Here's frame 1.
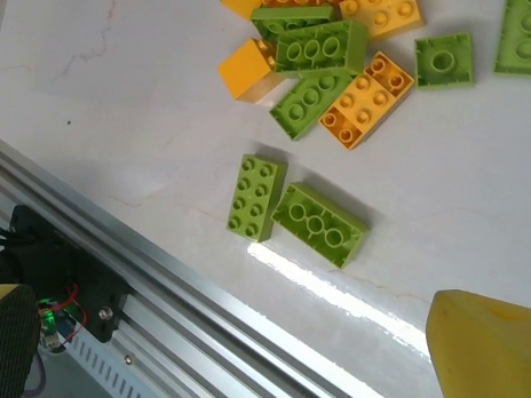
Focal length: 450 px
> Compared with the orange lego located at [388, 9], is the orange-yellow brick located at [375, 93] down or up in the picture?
down
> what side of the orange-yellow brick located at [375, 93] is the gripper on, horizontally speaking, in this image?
left
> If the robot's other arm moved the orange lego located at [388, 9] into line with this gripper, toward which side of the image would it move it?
left
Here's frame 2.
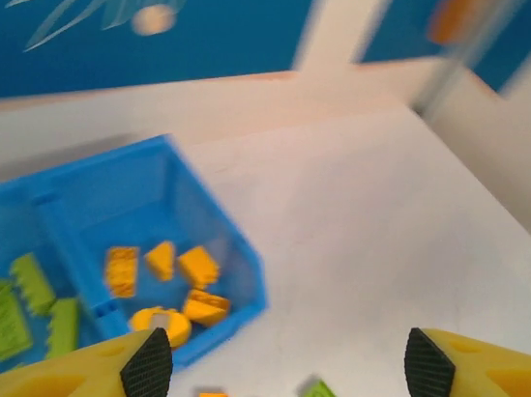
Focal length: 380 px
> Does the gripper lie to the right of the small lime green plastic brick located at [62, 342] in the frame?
Yes
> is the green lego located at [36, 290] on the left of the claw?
Yes
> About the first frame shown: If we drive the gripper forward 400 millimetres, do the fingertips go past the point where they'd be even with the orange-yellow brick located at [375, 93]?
Yes
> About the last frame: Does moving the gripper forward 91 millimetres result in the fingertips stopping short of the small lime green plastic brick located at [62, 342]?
Yes
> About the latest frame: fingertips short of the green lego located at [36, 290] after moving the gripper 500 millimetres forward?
No
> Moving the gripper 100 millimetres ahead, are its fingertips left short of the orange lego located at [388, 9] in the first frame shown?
Yes
